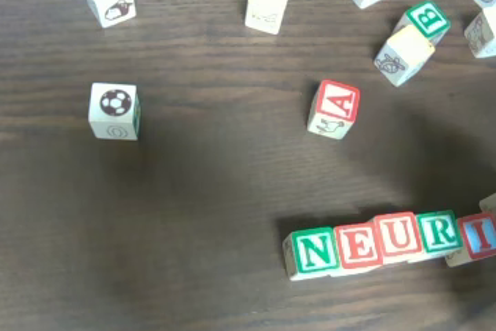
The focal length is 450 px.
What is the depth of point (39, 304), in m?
0.294
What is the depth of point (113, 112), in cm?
30.6
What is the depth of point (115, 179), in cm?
32.4
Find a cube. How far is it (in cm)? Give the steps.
Position in the image: (115, 105)
Opposite edges: (113, 137), (116, 84)
Apparent span = √((116 − 113)² + (137 − 84)²) = 53 px
Actual span ≈ 3.7 cm
Distance from the camera = focal length × actual span / apparent span = 450 × 3.7 / 53 = 31.4 cm
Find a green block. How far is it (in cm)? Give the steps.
Position in the image: (310, 244)
Opposite edges: (286, 258), (336, 249)
Apparent span = √((336 − 286)² + (258 − 249)²) = 51 px
Actual span ≈ 3.4 cm
Distance from the camera = focal length × actual span / apparent span = 450 × 3.4 / 51 = 30.0 cm
